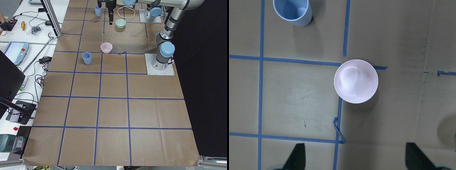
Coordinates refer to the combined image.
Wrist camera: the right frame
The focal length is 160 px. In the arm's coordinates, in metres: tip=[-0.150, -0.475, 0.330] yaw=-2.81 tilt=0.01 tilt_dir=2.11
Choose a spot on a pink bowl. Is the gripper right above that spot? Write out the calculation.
Pink bowl: pixel (355, 81)
Where the gripper would land: (347, 92)
Offset right in the image ≈ 0.025 m
Offset up in the image ≈ 0.030 m
Image right, in the arm's axes = (cos(yaw), sin(yaw)) = (cos(-2.81), sin(-2.81)) = (-0.946, -0.326)
Image up, in the arm's axes = (-sin(yaw), cos(yaw)) = (0.326, -0.946)
Move = offset right × image right + offset up × image up = 0.025 × (-0.946, -0.326) + 0.030 × (0.326, -0.946) = (-0.014, -0.037) m
Target = tip + move = (-0.150, -0.475) + (-0.014, -0.037) = (-0.164, -0.512) m
Distance to move = √((-0.014)² + (-0.037)²) = 0.040 m
Lined up (within 0.02 m)? 0.040 ≥ 0.02, so no
